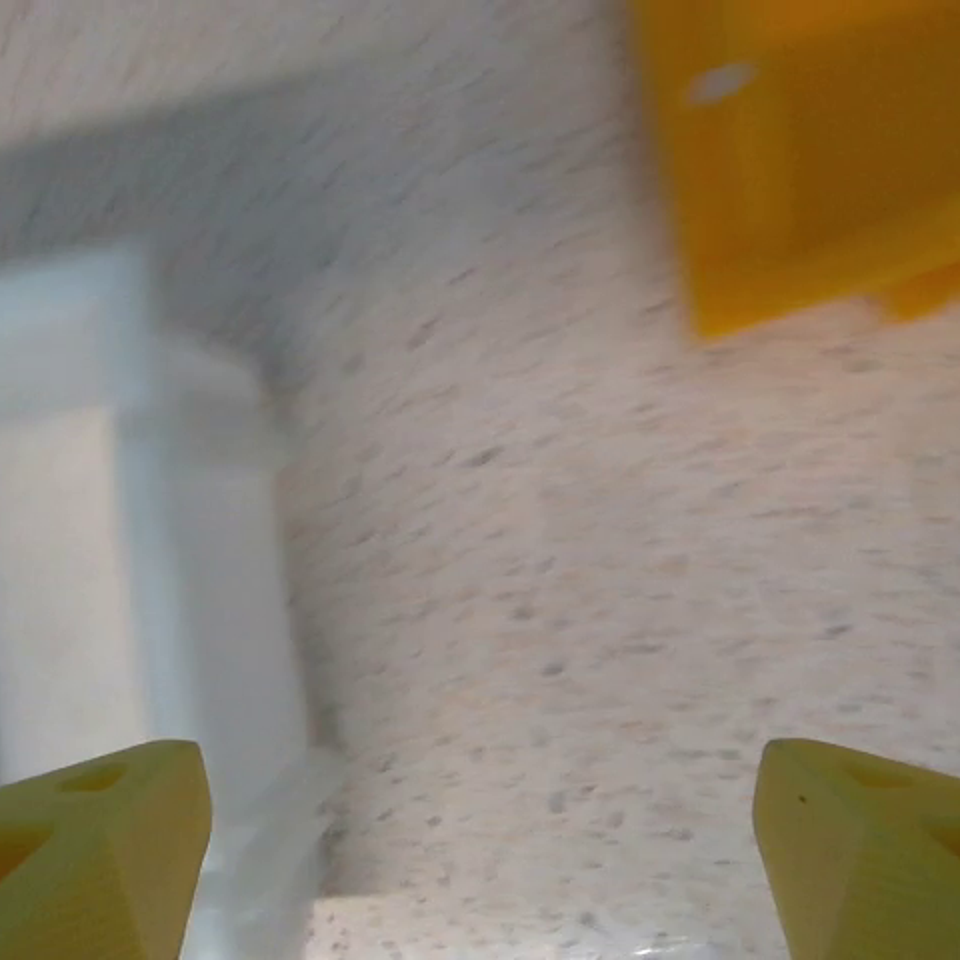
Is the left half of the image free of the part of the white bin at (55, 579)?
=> No
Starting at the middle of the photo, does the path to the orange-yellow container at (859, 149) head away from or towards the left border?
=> Away from
